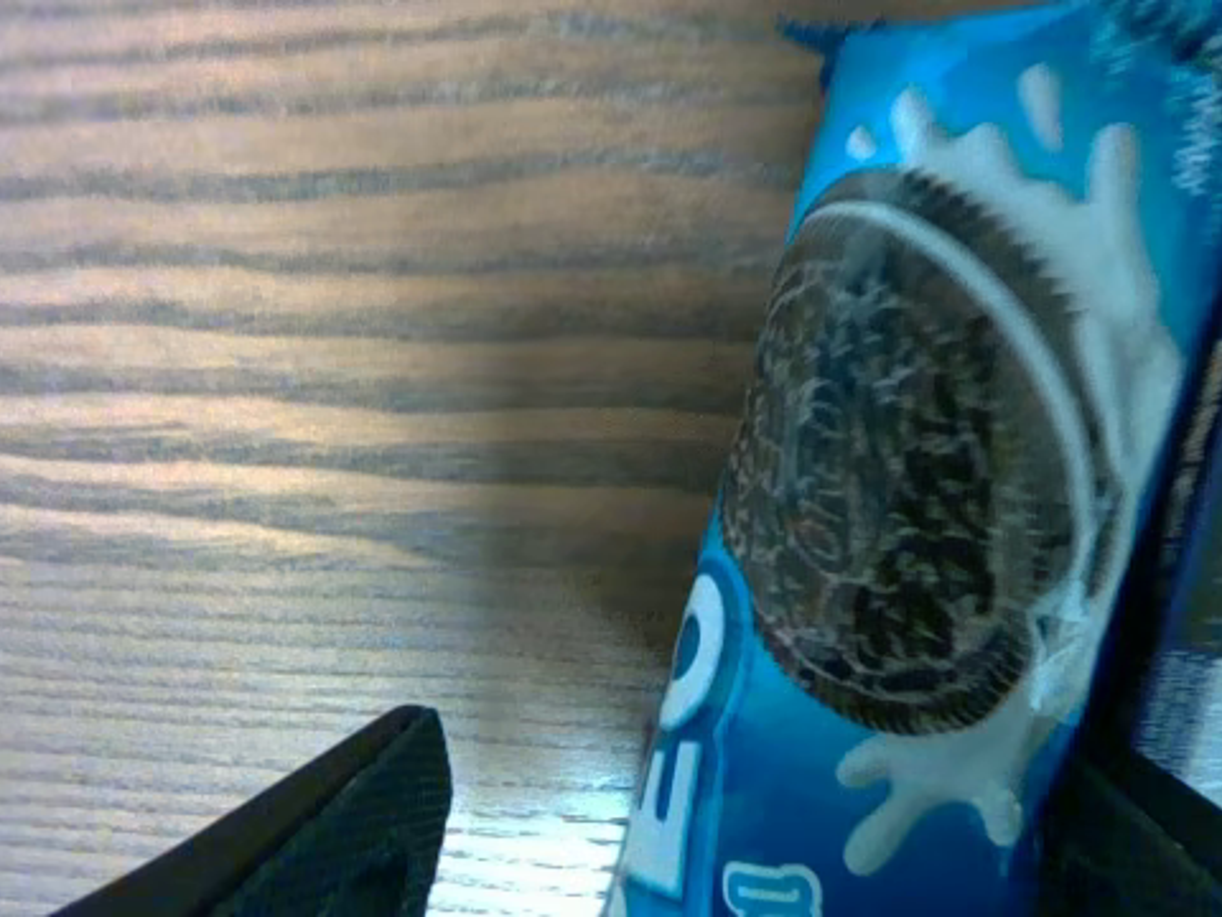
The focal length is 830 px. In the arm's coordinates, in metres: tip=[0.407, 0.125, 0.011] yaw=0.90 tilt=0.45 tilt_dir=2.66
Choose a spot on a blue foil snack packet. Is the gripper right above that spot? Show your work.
Blue foil snack packet: pixel (1042, 141)
Going straight down, the gripper lands at: (720, 752)
Gap right in the picture: about 0.030 m
Gap up in the picture: about 0.063 m
Picture right, in the arm's axes = (cos(yaw), sin(yaw)) = (cos(0.90), sin(0.90)) = (0.622, 0.783)
Picture up, in the arm's axes = (-sin(yaw), cos(yaw)) = (-0.783, 0.622)
Move = gap right * picture right + gap up * picture up = 0.030 * (0.622, 0.783) + 0.063 * (-0.783, 0.622) = (-0.031, 0.063) m
New position = tip + move = (0.407, 0.125) + (-0.031, 0.063) = (0.376, 0.188) m
Distance to move = sqrt((-0.031)^2 + 0.063^2) = 0.070 m
Lined up (within 0.02 m)? 0.070 >= 0.02, so no
